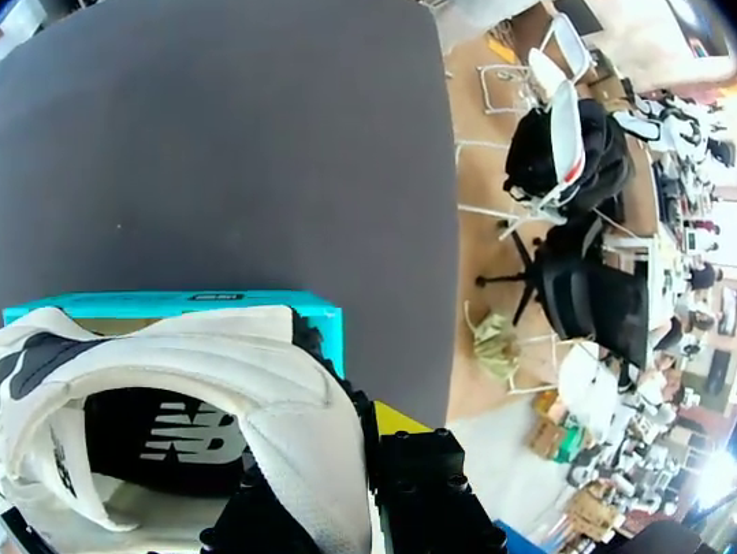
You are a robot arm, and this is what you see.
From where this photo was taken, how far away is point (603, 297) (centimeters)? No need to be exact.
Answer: Roughly 82 cm.
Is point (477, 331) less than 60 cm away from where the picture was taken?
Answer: No.
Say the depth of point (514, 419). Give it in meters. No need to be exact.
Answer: Depth: 1.66 m.
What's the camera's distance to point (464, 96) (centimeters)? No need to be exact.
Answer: I'd estimate 139 cm.
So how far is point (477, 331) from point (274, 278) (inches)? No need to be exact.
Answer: About 48 in apart.
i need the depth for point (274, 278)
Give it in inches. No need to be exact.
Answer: Estimated at 14 in.
